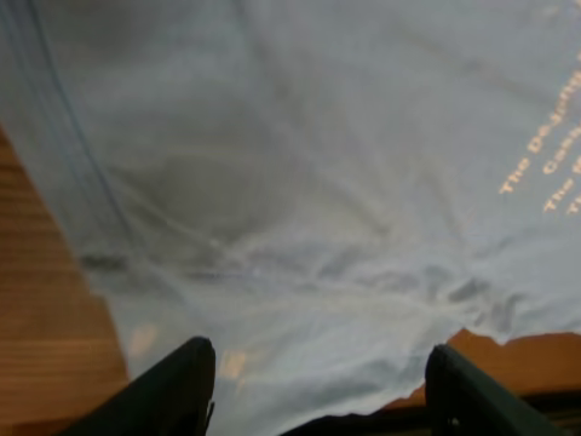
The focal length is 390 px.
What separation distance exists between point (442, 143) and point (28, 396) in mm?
244

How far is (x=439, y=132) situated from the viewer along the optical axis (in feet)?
0.58

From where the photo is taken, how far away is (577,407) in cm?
36.4

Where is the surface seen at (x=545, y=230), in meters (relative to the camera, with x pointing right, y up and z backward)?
(0.158, -0.008, -0.230)

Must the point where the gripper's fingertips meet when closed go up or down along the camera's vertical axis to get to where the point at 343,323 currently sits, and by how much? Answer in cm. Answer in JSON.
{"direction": "down", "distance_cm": 3.0}

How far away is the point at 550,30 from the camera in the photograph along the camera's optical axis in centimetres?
16.0

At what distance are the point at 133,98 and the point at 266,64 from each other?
49 mm

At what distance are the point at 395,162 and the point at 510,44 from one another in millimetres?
70

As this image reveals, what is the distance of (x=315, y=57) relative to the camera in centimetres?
14.8

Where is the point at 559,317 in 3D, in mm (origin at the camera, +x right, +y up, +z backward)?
(211, -78, -289)

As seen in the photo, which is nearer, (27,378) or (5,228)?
(5,228)

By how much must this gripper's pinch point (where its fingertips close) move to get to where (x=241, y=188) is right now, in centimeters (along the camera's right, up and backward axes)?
(-2.8, 4.7, -7.7)

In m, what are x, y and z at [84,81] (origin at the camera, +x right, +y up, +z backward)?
(-0.069, 0.046, -0.138)

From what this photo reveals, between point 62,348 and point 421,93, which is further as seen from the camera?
point 62,348

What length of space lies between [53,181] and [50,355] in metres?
0.10

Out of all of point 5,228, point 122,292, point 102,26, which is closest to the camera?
point 102,26

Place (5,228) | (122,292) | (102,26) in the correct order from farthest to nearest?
(122,292)
(5,228)
(102,26)

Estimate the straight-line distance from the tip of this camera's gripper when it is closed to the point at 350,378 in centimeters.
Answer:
19.2

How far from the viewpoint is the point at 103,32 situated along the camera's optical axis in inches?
5.16

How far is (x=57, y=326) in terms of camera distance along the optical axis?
0.19 meters

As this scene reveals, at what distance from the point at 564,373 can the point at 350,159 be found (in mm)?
333

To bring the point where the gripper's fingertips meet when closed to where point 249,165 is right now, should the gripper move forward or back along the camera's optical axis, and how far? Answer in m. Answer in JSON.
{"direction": "forward", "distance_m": 0.072}

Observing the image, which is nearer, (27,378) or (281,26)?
(281,26)

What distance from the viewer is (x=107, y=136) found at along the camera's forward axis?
14.9 centimetres

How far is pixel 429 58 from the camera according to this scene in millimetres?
157

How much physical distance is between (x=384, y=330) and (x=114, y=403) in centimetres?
20.7

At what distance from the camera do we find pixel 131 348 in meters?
0.21
